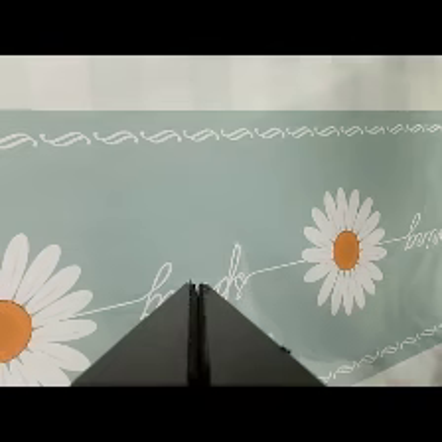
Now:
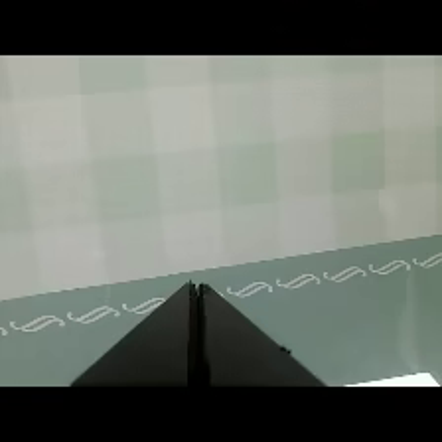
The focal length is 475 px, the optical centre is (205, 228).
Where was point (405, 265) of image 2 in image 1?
[250, 134]
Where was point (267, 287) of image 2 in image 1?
[133, 137]
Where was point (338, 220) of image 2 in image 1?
[193, 82]
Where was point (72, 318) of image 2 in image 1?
out of view
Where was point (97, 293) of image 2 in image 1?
out of view
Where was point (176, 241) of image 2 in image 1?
[40, 75]
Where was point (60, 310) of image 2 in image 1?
out of view
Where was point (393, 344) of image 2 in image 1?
[246, 207]
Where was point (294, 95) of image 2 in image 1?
out of view
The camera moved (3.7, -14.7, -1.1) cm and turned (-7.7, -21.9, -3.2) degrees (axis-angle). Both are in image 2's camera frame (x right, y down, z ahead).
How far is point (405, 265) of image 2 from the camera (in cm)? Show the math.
Same point in image 1: (250, 134)
Lens distortion: small
Without the rotation = (250, 134) rotated by (7.7, 21.9, 3.2) degrees = (465, 57)
Shift in y = 57 − 265 = -208 px
Pixels from centre = 57 − 228 = -171 px
Depth = (focal length × move down − pixels from centre × move ahead) ÷ shift = (475 × (-14.7) − (-171) × (-1.1)) ÷ (-208) = (-6982.5 − 188.1) ÷ (-208) = -7170.6 ÷ (-208) = 34.5 cm
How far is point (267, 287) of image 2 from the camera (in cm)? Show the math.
Same point in image 1: (133, 137)
Lens distortion: small
Without the rotation = (133, 137) rotated by (7.7, 21.9, 3.2) degrees = (326, 67)
Shift in y = 67 − 287 = -220 px
Pixels from centre = 67 − 228 = -161 px
Depth = (focal length × move down − pixels from centre × move ahead) ÷ shift = (475 × (-14.7) − (-161) × (-1.1)) ÷ (-220) = (-6982.5 − 177.1) ÷ (-220) = -7159.6 ÷ (-220) = 32.5 cm
